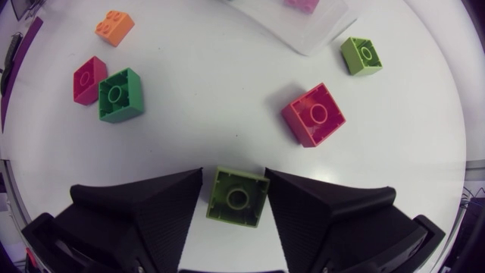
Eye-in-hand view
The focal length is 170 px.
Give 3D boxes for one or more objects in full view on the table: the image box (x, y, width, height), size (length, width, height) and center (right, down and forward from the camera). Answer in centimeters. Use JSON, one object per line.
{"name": "lime green toy block", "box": [99, 68, 45, 55], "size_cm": [3.9, 3.7, 2.3], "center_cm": [-9.2, -2.8, 10.5]}
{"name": "lime green toy block", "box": [207, 167, 63, 61], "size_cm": [3.4, 3.4, 1.7], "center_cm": [-0.2, 3.9, 10.8]}
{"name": "red toy block", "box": [281, 83, 65, 64], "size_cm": [3.6, 3.2, 2.3], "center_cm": [4.8, -1.3, 11.3]}

